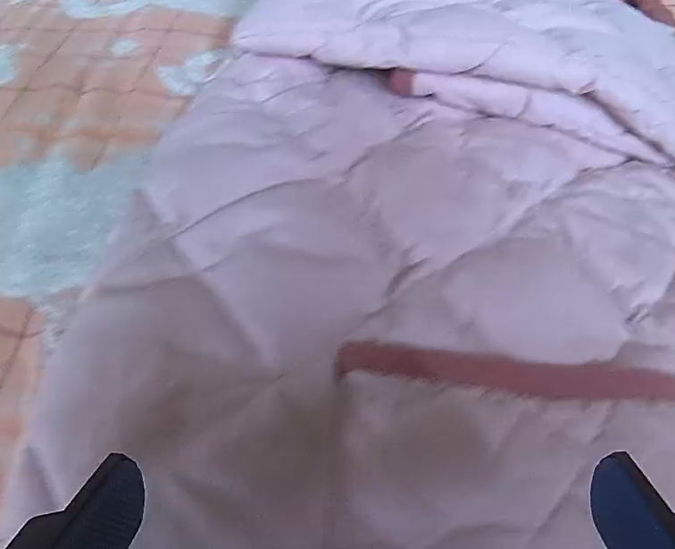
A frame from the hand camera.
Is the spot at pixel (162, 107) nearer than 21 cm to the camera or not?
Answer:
nope
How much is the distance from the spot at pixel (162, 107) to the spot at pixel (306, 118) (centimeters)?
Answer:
9.4
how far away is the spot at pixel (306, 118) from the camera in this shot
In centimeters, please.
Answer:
25.4
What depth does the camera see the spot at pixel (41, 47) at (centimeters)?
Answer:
31.8
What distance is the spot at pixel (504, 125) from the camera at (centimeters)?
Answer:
28.4
